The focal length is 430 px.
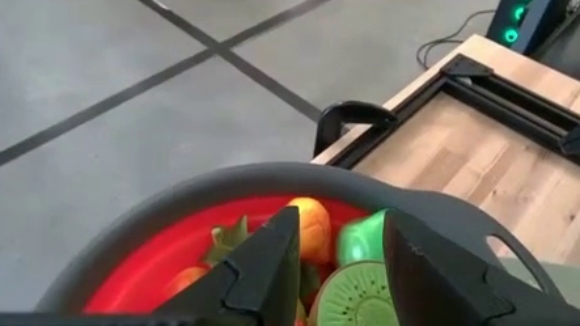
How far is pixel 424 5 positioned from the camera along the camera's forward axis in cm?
257.0

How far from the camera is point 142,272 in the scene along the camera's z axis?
0.20 m

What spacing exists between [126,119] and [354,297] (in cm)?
181.4

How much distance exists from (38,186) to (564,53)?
252.3cm

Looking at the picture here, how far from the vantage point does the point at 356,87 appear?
202.5cm

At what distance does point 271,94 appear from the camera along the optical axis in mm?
1964

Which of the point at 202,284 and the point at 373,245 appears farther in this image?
the point at 373,245

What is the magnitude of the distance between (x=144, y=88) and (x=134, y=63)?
21.5cm

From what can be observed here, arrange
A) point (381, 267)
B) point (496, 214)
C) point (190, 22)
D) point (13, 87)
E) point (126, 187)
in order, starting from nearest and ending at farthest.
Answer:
point (381, 267) → point (496, 214) → point (126, 187) → point (13, 87) → point (190, 22)

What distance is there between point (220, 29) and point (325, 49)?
1.925ft

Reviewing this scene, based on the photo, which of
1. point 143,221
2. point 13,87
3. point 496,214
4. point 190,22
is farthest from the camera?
point 190,22

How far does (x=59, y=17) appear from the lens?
7.609 ft

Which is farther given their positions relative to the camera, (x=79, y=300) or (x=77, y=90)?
(x=77, y=90)

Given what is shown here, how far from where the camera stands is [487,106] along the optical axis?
594 mm

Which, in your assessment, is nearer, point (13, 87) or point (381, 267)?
point (381, 267)

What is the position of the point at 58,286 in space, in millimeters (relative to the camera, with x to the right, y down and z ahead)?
(-94, 50, 173)

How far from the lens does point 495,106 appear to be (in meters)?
0.59

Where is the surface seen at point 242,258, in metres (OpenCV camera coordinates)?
(-0.008, 0.017, 0.076)

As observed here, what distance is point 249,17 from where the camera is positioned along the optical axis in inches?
95.10

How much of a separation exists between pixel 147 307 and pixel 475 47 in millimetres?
688

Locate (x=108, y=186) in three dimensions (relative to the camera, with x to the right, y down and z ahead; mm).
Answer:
(-666, 86, 1568)

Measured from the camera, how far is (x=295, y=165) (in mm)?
221

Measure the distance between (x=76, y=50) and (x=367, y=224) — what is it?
2305 mm
